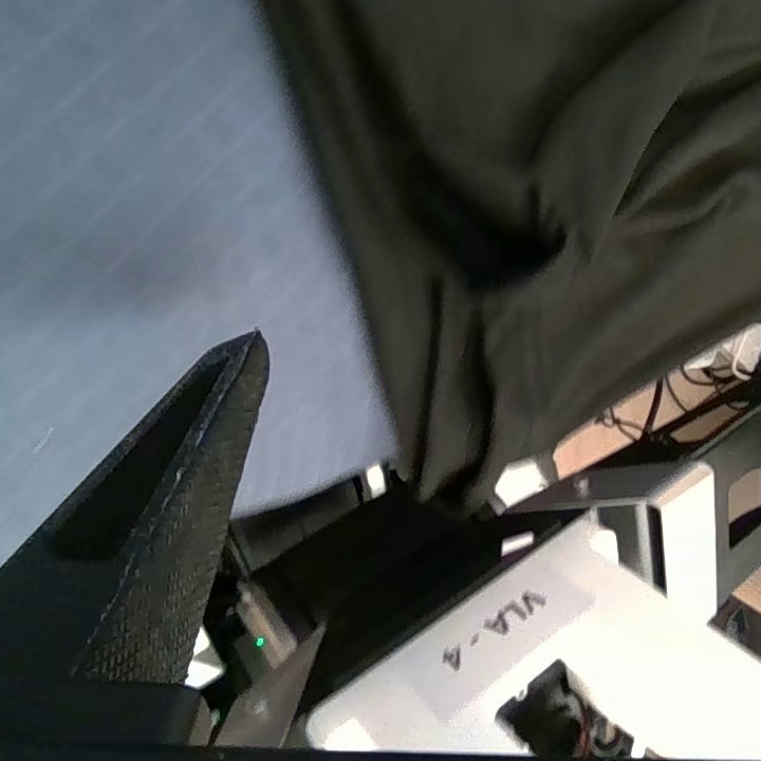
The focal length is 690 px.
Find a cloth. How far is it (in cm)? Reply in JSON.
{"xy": [57, 215], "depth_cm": 11.5}
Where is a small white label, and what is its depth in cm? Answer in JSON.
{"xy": [508, 619], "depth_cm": 34.7}
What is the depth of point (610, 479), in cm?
42.3
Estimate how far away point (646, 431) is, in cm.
45.7
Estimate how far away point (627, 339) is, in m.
0.216
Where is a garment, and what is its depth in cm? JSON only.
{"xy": [616, 165], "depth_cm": 16.3}
